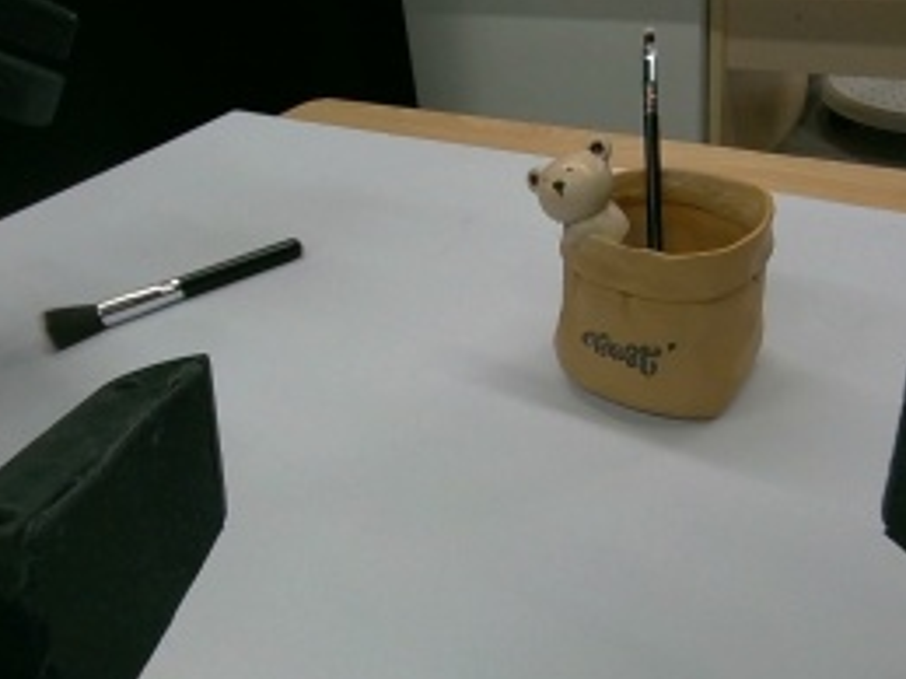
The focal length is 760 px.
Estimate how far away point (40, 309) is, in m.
0.451
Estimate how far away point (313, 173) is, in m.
0.568
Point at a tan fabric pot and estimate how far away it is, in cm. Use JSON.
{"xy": [659, 334], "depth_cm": 27.4}
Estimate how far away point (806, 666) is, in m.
0.212
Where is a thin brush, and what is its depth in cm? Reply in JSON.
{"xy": [71, 323], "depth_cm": 41.1}
